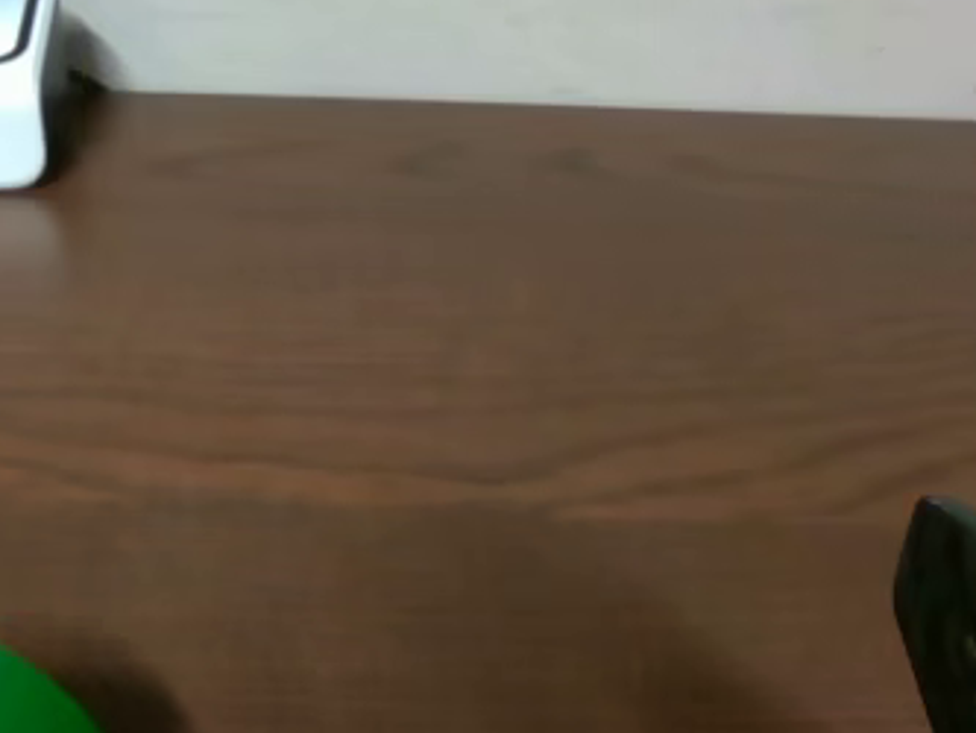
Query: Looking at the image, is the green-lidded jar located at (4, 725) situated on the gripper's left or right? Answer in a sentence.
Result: From the hand's current position, the green-lidded jar located at (4, 725) is to the left.
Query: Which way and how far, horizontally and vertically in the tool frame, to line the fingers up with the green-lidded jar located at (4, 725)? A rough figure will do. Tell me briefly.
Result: Go 8 cm left and 10 cm down.
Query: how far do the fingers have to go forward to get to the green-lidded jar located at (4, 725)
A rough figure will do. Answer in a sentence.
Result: The green-lidded jar located at (4, 725) lies ahead of the gripper tips, along the gripper axis, by 6 cm.
